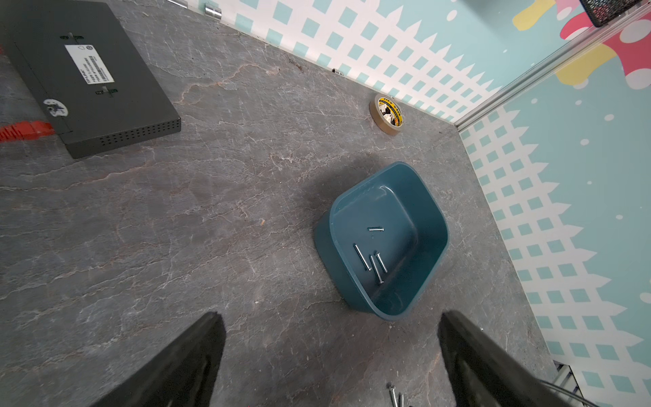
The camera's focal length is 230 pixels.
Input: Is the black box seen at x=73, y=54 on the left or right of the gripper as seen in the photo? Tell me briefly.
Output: Left, I think.
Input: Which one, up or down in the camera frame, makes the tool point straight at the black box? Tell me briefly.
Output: Needs to go up.
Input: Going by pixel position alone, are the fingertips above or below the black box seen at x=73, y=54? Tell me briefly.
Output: The fingertips appear below the black box seen at x=73, y=54 in the image.
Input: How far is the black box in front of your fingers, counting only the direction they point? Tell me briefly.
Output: Estimated 7.8 inches.
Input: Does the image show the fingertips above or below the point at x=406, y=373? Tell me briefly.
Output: The fingertips appear above the point at x=406, y=373 in the image.
